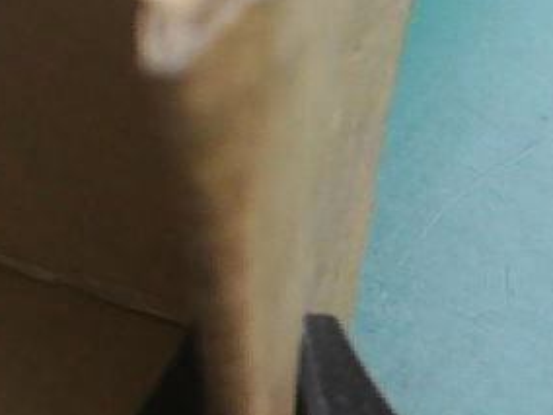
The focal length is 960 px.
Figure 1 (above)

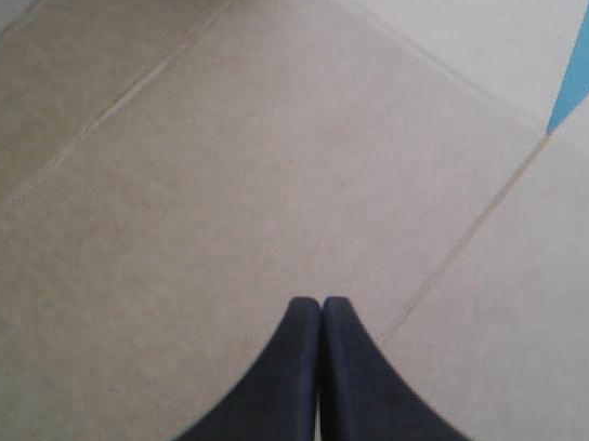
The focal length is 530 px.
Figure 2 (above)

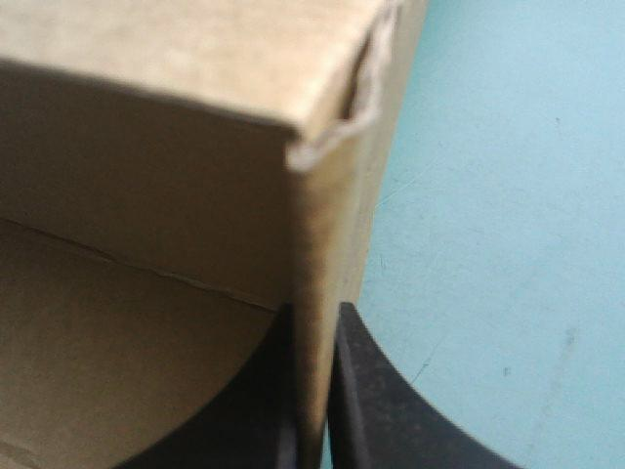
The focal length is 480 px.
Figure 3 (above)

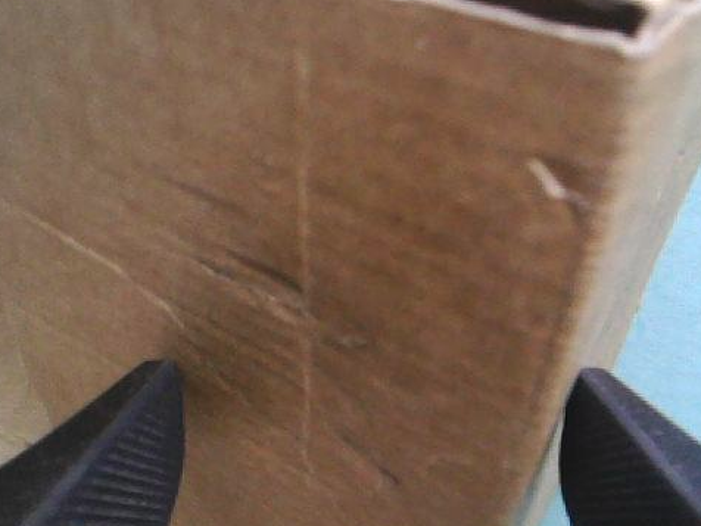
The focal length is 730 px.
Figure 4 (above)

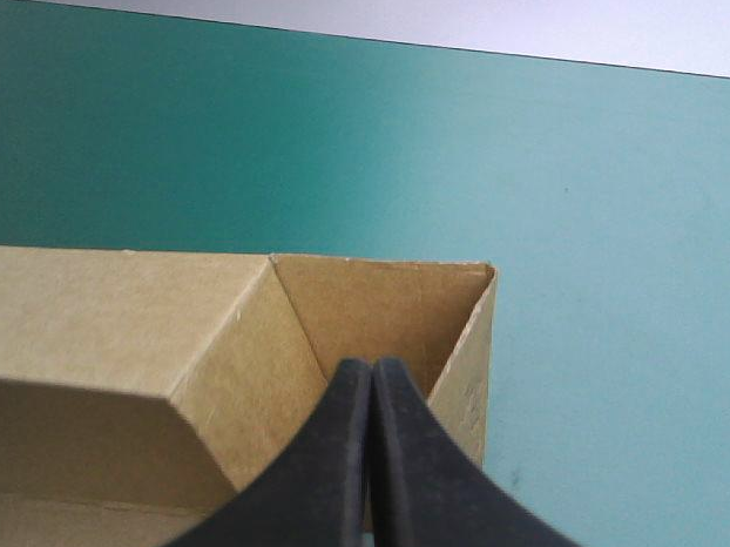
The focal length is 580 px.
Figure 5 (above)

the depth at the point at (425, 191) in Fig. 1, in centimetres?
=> 27.9 centimetres
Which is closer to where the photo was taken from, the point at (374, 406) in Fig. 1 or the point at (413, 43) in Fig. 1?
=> the point at (374, 406) in Fig. 1
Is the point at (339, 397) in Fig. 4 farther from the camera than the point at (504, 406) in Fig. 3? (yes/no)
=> no
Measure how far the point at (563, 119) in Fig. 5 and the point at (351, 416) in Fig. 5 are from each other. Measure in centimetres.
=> 45.4 centimetres
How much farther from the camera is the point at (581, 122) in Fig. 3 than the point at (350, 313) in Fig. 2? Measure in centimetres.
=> 20.9 centimetres
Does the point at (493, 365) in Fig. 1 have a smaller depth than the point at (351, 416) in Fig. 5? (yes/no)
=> no
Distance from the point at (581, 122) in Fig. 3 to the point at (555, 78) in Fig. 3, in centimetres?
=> 4.1 centimetres
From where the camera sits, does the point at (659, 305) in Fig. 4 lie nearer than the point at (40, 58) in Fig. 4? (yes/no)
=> no
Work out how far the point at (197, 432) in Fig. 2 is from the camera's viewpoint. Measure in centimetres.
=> 7.1 centimetres
